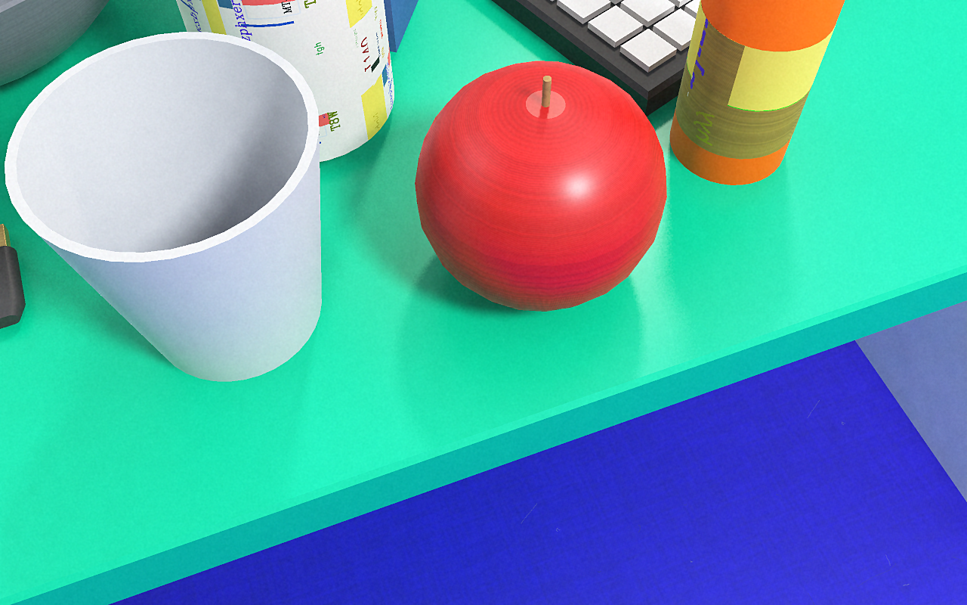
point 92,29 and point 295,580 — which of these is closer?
point 92,29

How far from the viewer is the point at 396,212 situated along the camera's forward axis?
350 millimetres

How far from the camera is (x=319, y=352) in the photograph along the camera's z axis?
0.32m

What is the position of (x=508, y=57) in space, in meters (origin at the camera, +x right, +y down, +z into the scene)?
(0.011, -0.105, 0.396)

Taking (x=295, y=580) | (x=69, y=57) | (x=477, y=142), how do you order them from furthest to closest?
(x=295, y=580) > (x=69, y=57) > (x=477, y=142)

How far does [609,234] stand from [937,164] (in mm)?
168

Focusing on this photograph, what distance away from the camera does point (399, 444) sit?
29.8 centimetres

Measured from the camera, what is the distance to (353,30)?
317 mm

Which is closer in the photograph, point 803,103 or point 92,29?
point 803,103

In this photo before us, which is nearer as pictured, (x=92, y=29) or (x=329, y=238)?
(x=329, y=238)

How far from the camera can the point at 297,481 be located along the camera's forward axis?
291 mm

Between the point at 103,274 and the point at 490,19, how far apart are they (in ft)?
0.75

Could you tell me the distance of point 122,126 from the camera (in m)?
0.29

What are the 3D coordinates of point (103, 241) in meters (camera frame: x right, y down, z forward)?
(-0.120, -0.019, 0.291)

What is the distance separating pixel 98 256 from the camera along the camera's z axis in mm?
232

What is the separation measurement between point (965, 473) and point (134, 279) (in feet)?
3.05

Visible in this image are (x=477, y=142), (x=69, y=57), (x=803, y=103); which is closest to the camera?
(x=477, y=142)

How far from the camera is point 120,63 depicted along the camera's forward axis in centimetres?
27.5

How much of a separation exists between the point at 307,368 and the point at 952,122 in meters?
0.27

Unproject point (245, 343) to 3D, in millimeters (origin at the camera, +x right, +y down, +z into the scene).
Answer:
(-74, 13, 287)

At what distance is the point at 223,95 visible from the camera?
11.42 inches

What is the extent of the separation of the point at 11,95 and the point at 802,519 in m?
0.83

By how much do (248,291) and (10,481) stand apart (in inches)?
4.20
